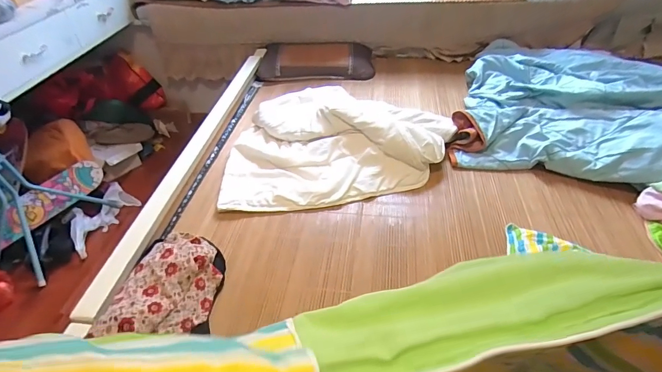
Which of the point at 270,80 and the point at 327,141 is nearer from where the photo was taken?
the point at 327,141

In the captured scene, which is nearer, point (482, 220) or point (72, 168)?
point (482, 220)

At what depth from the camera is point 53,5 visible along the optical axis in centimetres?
140.2

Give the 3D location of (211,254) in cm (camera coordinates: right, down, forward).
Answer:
(-27.4, 15.7, 85.2)

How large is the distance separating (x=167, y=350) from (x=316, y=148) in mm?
958

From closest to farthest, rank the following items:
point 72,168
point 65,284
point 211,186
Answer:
1. point 211,186
2. point 65,284
3. point 72,168

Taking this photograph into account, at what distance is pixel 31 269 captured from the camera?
1381 mm

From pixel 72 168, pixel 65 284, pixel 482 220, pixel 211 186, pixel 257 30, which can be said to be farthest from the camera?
pixel 257 30

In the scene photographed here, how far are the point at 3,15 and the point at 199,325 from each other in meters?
1.26

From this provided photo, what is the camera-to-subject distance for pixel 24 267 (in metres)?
1.41

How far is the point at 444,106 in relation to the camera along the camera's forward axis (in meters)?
1.45

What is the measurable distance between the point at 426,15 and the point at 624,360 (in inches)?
64.55

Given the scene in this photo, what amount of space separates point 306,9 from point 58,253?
1437mm

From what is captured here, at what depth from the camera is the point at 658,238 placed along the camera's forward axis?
0.91 meters

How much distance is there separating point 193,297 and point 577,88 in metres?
1.30

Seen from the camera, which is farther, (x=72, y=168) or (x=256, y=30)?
(x=256, y=30)

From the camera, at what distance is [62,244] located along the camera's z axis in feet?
4.76

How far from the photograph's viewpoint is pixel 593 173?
1064 millimetres

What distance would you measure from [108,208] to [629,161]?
191.1 cm

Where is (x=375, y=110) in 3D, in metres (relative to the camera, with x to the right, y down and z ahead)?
(0.144, -0.243, 1.197)

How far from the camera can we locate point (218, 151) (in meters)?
1.25

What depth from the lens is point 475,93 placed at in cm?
141.1

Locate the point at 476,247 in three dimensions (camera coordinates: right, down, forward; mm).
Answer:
(354, 150, 903)
